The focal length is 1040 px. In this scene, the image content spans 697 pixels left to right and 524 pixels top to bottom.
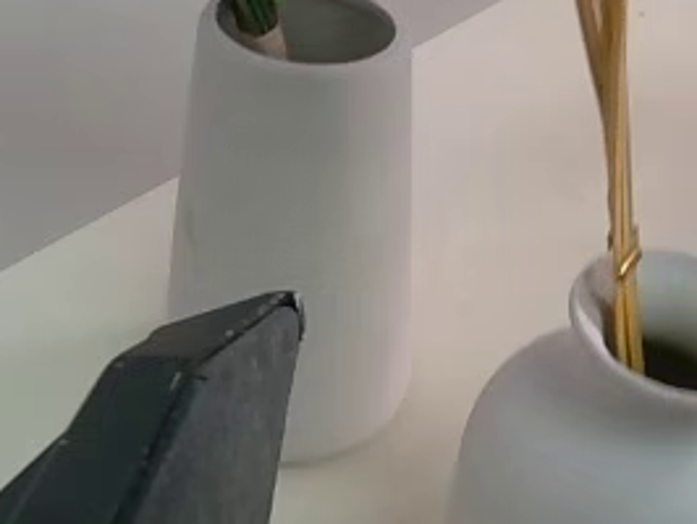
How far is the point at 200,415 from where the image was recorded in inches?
3.06

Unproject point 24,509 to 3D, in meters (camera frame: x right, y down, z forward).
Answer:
(-0.020, 0.015, 0.068)

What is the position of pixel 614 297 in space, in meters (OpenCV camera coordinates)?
(0.055, 0.008, 0.208)

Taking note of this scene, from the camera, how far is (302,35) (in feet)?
0.968

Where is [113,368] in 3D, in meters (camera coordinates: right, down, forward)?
(-0.017, 0.008, 0.082)

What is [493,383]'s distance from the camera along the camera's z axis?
0.232 m

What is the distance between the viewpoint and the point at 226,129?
280 mm

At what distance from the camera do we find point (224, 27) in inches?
11.23

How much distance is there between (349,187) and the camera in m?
0.287

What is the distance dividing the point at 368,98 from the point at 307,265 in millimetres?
53

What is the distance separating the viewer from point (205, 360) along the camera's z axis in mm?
82

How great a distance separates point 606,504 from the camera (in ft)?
0.662

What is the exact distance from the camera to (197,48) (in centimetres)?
28.2
